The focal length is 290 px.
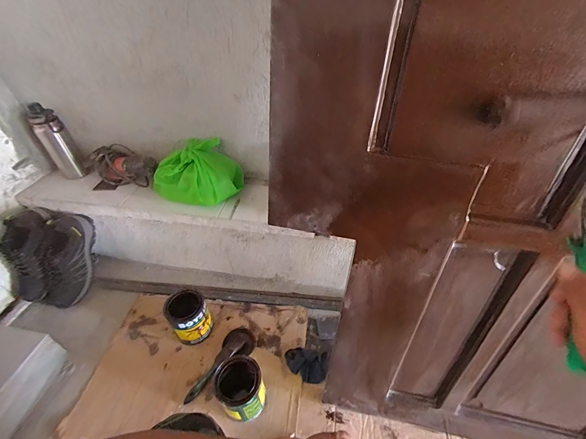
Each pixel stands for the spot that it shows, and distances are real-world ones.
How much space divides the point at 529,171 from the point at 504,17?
0.573 feet

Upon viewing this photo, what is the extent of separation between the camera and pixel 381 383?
618mm

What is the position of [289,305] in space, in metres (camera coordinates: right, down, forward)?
(-0.009, 0.271, 0.915)

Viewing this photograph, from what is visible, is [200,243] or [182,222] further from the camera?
[200,243]

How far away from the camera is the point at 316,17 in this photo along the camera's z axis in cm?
31.0

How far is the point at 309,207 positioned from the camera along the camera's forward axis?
1.410ft

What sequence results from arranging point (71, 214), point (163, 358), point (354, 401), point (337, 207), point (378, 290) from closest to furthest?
point (337, 207), point (378, 290), point (354, 401), point (163, 358), point (71, 214)

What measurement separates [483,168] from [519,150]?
0.040 meters

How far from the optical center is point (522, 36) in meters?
0.292

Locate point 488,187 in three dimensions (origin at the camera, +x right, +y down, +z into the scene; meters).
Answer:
(0.250, -0.041, 0.370)

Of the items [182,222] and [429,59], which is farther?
[182,222]

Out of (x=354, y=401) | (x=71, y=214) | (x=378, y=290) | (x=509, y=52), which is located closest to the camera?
(x=509, y=52)

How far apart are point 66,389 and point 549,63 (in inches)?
45.81

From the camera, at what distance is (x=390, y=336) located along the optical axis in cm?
53.3

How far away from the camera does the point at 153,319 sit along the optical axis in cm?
91.2

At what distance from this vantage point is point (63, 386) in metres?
0.777

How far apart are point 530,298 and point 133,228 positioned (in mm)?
995

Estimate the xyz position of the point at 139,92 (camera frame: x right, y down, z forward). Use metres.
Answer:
(-0.468, -0.386, 0.885)

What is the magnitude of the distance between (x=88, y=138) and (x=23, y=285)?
0.510m

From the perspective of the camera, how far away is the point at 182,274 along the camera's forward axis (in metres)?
1.079

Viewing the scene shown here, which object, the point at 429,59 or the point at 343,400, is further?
the point at 343,400

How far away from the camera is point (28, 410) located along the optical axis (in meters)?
0.723

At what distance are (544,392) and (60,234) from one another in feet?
4.084
